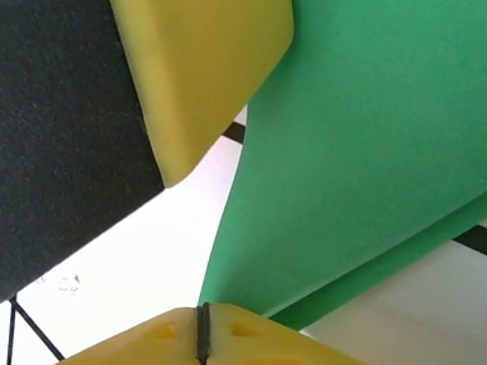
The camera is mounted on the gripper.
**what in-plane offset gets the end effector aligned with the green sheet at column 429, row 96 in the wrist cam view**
For a straight-on approach to the green sheet at column 429, row 96, shift the end effector 0.034m right and 0.046m up.

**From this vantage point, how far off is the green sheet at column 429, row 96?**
The distance from the camera to the green sheet at column 429, row 96 comes out to 0.075m.

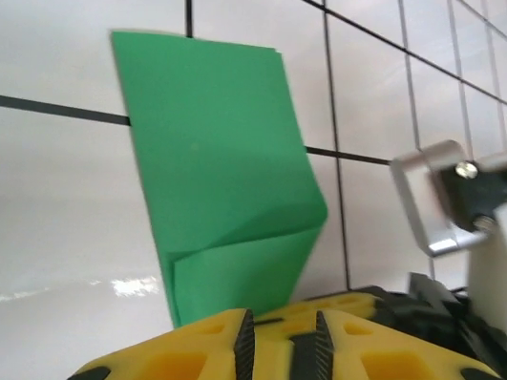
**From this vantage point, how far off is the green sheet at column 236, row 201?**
The distance from the camera to the green sheet at column 236, row 201 comes out to 0.182m.

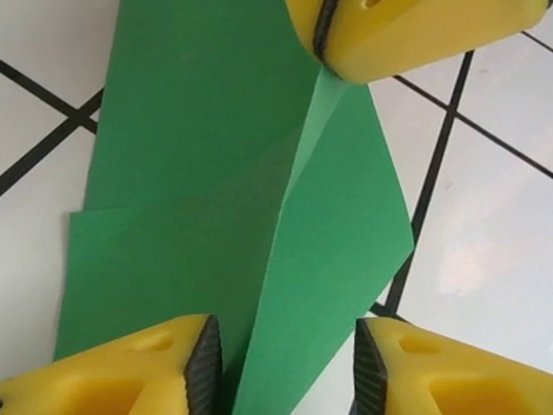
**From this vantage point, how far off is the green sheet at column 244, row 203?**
The distance from the camera to the green sheet at column 244, row 203 comes out to 0.133m.

